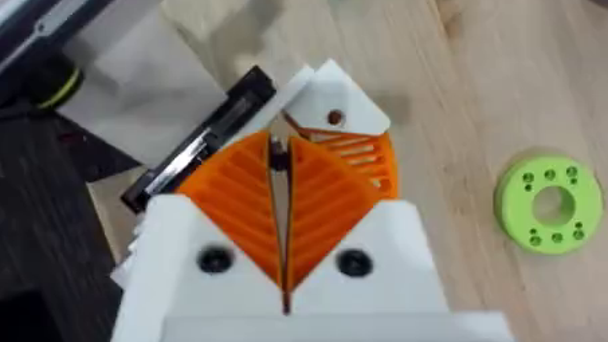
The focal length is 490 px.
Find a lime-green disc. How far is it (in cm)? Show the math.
Position in the image: (556, 232)
Endpoints: (495, 205), (603, 205)
Span in pixels = 603 - 495 = 108 px
Physical span ≈ 9.2 cm
Distance from the camera = focal length * physical span / span in pixels = 490 * 9.2 / 108 = 41.7 cm
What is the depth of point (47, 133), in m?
1.27
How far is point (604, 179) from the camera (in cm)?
44.8
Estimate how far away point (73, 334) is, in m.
1.32
